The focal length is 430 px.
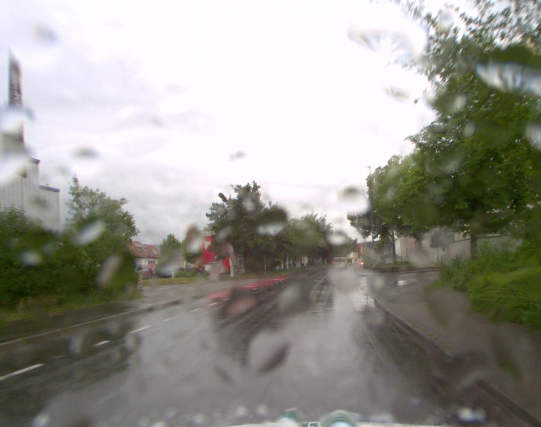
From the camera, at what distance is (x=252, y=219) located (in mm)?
41233

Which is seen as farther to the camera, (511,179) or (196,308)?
(511,179)

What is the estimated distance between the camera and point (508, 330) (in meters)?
7.23

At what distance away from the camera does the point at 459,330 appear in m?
7.53

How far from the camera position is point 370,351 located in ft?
22.3

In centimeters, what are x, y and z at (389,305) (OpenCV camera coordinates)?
(364, 277, 1248)

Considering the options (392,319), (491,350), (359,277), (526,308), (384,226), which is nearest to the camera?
(491,350)

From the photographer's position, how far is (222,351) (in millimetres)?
7324

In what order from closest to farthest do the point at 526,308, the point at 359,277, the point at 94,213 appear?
the point at 526,308 < the point at 94,213 < the point at 359,277

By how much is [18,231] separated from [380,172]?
3532cm

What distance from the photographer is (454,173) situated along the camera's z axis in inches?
646

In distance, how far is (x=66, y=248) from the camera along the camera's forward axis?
50.0ft

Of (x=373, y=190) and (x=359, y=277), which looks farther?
(x=373, y=190)

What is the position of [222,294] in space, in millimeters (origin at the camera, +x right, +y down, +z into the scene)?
(-2176, 3890, 20710)

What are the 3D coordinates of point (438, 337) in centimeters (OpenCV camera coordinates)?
(302, 217, 720)

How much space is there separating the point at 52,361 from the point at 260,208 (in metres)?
32.3

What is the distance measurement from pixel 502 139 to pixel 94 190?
91.7 ft

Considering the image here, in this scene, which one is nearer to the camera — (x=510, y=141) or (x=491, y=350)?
(x=491, y=350)

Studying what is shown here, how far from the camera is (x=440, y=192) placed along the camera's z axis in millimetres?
14686

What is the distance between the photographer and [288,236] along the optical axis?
4502 cm

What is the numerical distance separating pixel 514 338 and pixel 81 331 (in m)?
9.35

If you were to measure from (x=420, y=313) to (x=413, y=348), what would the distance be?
374cm

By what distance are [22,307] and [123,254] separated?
4748 millimetres
